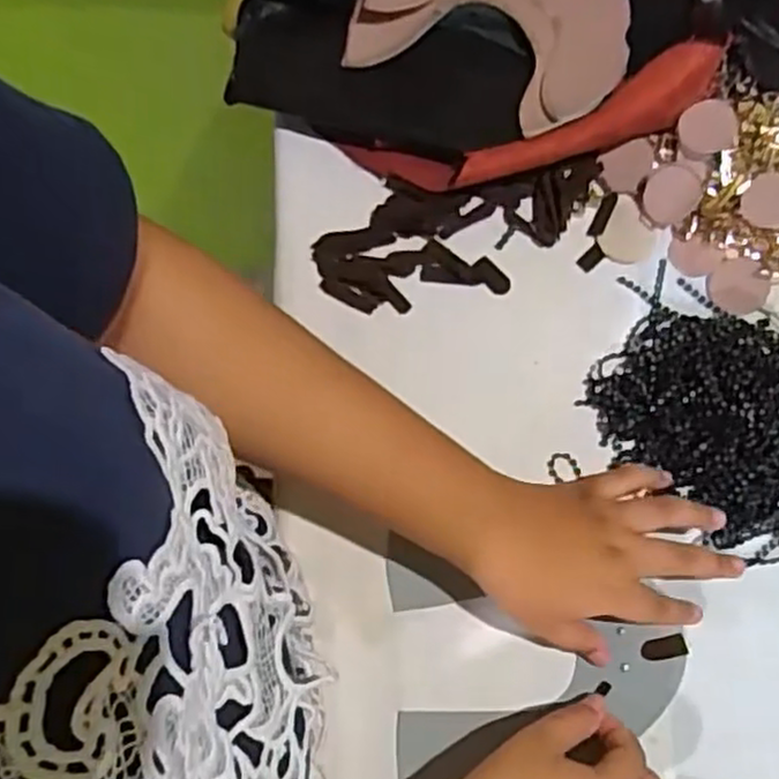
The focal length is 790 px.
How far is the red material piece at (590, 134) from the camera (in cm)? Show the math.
Edge pixels: (358, 166), (722, 53)
Real size ≈ 23.0 cm
Size in pixels = sqrt((722 - 358)^2 + (166 - 53)^2) = 381 px
Distance from the camera = focal length * real size / size in pixels = 790 * 23.0 / 381 = 47.7 cm
